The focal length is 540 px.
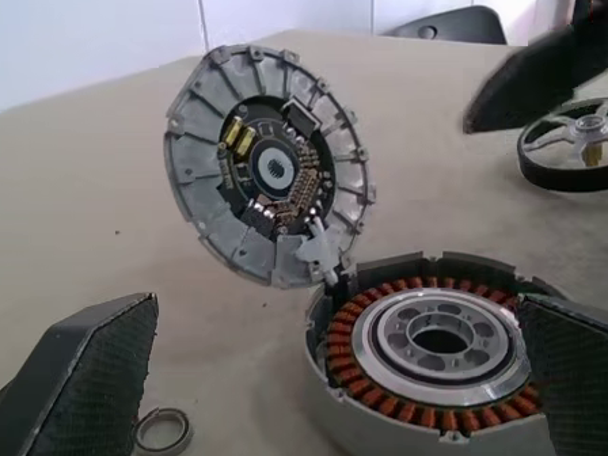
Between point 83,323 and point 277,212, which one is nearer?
point 83,323

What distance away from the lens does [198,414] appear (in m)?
0.186

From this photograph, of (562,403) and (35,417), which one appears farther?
(562,403)

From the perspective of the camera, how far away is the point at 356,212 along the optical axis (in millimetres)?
189

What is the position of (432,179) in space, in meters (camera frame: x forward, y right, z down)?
(0.359, 0.085, -0.031)

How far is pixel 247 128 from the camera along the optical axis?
0.176 meters

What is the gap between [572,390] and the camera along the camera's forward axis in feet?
0.268

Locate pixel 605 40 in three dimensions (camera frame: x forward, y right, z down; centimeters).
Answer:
(20.9, 11.5, -7.1)

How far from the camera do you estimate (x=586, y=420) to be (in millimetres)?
77

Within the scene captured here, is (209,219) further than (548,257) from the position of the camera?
No

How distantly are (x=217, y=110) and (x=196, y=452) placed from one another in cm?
11.2

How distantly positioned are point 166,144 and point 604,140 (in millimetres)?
260

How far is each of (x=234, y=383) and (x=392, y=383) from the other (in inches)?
2.74

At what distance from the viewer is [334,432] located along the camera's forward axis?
0.165m

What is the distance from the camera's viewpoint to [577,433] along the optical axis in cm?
8.0

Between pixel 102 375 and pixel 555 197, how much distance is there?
0.316 metres

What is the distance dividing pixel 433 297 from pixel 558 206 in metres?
0.175

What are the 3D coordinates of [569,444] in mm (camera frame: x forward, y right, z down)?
(83, 42, 35)

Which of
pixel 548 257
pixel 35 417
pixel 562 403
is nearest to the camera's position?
pixel 35 417

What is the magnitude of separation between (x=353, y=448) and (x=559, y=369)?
0.294 ft

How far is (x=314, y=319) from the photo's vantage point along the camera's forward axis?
0.622ft

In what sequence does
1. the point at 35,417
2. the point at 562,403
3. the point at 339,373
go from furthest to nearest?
the point at 339,373 → the point at 562,403 → the point at 35,417

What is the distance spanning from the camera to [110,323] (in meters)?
0.078
